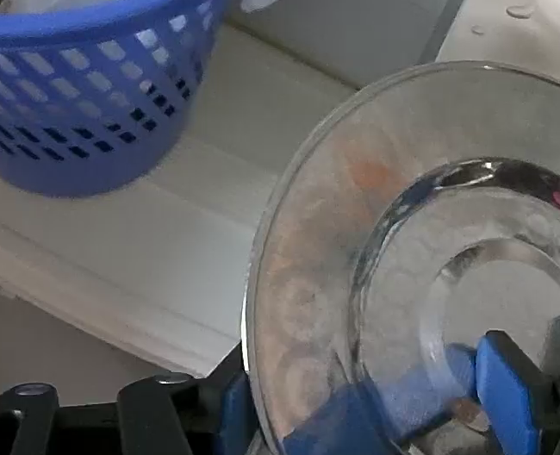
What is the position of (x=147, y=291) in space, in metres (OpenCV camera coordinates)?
(-0.103, 0.050, 0.488)

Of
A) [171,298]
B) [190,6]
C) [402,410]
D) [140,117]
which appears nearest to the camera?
[402,410]

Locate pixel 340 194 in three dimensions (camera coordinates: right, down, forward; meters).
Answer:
(0.014, -0.007, 0.142)

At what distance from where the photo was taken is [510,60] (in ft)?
0.667

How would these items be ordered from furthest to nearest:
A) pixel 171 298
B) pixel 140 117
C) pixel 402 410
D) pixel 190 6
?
1. pixel 171 298
2. pixel 140 117
3. pixel 190 6
4. pixel 402 410

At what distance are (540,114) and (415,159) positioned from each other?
40 mm

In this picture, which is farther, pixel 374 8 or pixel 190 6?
pixel 374 8

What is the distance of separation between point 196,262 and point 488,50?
0.341 meters

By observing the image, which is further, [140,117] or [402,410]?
[140,117]

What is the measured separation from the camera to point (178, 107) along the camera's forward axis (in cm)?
43.1

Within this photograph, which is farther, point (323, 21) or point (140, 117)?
point (323, 21)

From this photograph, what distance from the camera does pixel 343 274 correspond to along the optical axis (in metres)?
0.142

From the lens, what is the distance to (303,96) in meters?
0.572

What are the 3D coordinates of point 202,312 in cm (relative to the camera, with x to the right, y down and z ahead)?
(-6.1, 6.6, 49.4)

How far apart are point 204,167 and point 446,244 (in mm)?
389

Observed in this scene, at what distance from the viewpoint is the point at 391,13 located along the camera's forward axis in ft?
1.610

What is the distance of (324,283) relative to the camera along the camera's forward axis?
0.139 meters

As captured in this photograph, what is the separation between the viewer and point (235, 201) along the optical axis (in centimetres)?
52.5

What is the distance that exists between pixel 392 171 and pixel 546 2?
4.90 inches

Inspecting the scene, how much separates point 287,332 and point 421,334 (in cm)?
3.7

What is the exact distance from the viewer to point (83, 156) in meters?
0.407

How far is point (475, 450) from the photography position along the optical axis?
0.457 feet

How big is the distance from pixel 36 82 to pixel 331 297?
0.739ft
